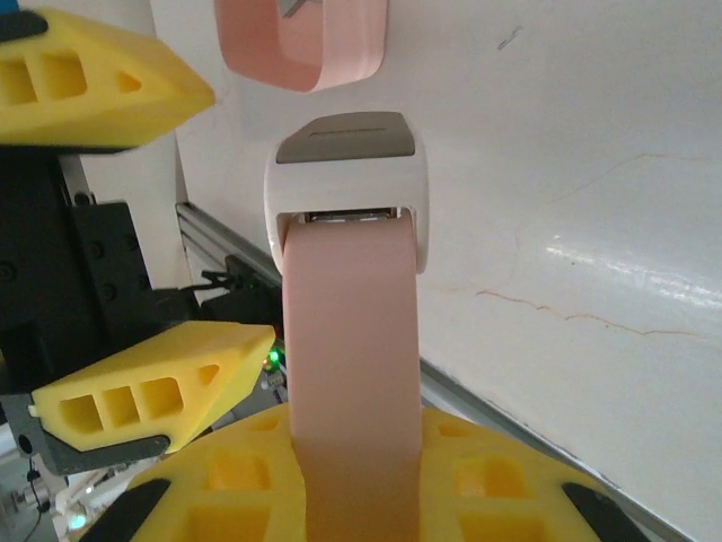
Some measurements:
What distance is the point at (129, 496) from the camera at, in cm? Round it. 6
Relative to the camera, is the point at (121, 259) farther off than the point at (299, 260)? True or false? True
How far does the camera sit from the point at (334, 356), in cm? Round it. 7
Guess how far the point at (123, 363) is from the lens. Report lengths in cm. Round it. 13
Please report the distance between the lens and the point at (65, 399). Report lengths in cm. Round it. 12
